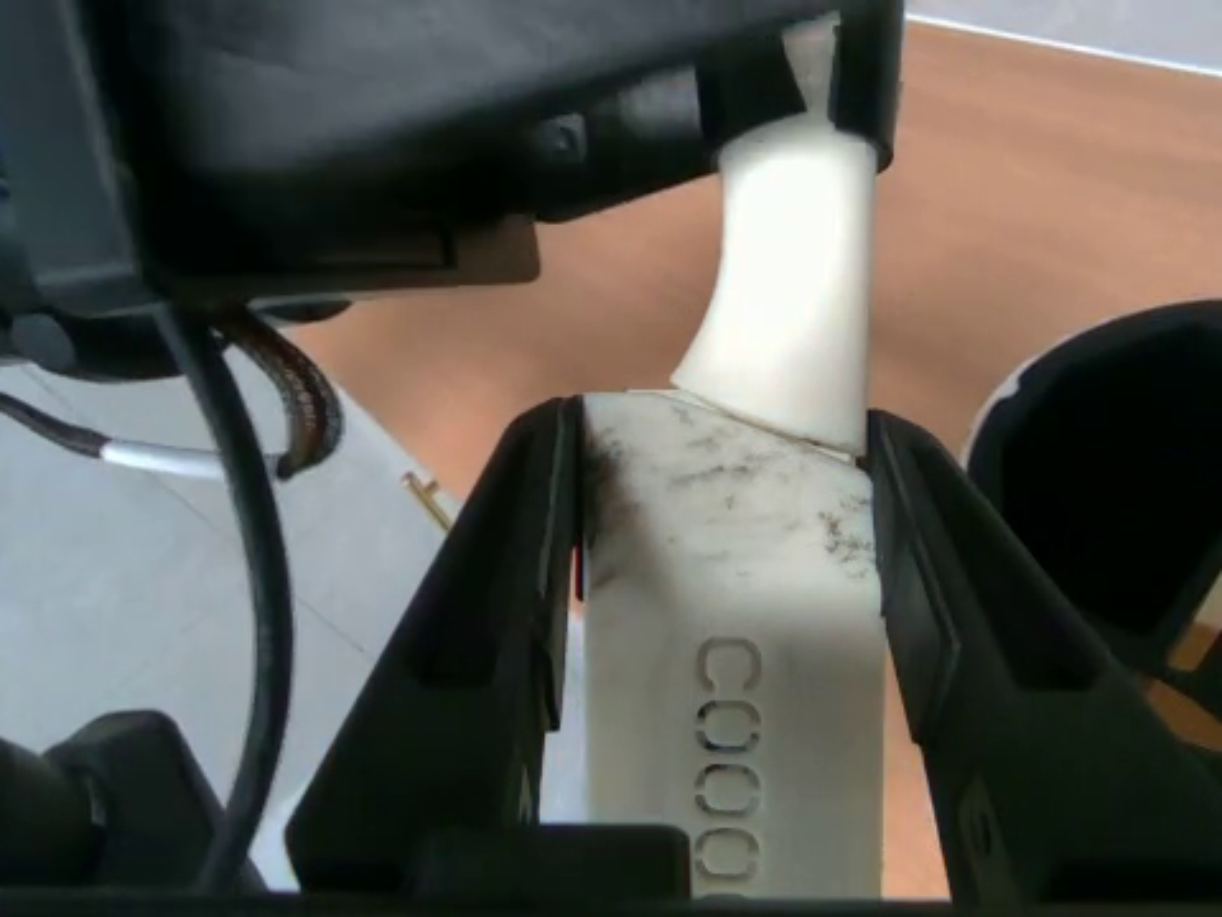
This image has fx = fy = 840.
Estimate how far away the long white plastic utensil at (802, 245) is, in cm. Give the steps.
True size ~ 4.3 cm
Endpoints: (764, 425), (829, 126)
Size in the image = sqrt((829 - 764)**2 + (425 - 126)**2) = 306 px
Depth = focal length * true size / size in the image = 840 * 4.3 / 306 = 11.8 cm
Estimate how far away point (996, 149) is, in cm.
60.7
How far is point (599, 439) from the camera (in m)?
0.127
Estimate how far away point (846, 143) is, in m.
0.120
